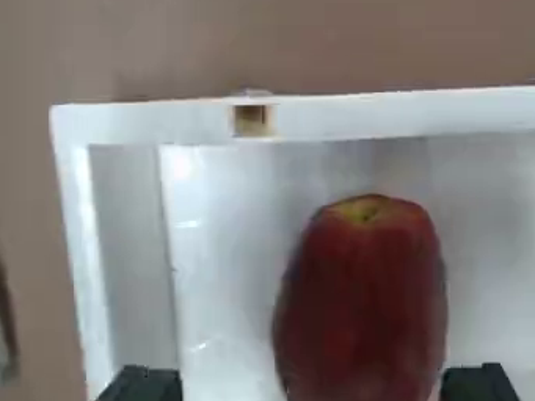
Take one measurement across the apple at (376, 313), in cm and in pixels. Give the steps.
Real size ≈ 6.4 cm
Edges: (275, 313), (447, 313)
Apparent size = 447 - 275 = 172 px
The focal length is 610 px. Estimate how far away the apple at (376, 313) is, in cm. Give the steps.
Distance = focal length * real size / apparent size = 610 * 6.4 / 172 = 22.7 cm
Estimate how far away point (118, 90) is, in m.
0.246
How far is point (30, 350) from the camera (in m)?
0.258
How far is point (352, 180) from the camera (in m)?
0.266
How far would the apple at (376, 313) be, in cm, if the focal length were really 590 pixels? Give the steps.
Distance = focal length * real size / apparent size = 590 * 6.4 / 172 = 22.0 cm
